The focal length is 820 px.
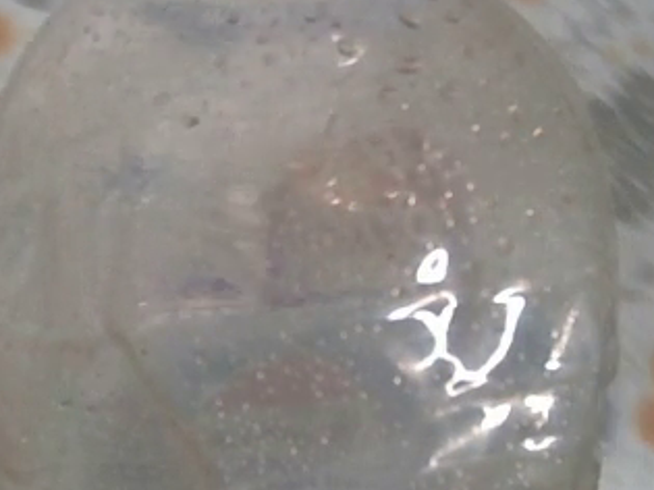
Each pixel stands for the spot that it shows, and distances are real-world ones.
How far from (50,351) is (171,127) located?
0.062 feet

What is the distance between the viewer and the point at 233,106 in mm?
60

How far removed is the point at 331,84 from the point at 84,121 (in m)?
0.019

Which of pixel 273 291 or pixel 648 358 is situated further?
pixel 648 358

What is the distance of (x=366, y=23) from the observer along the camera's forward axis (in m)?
0.065

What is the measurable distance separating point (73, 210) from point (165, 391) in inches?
0.60

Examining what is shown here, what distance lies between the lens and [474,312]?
61 mm

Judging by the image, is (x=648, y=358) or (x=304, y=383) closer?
(x=304, y=383)

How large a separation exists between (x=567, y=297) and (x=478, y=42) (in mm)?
22

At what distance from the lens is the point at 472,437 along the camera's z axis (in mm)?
61

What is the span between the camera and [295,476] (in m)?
0.057

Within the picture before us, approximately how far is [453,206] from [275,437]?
2.1 centimetres

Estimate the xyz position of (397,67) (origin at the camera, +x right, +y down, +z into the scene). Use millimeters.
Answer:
(5, -14, 64)

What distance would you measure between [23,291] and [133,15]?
0.024 metres

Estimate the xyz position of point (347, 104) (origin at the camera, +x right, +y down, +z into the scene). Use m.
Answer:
(0.001, -0.011, 0.061)

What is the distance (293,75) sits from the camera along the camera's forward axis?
0.062 m

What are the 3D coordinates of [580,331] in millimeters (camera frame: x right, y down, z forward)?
(20, 7, 67)

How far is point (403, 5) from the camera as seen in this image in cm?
6.7

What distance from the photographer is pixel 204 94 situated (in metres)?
0.061

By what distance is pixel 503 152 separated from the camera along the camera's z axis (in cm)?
6.6
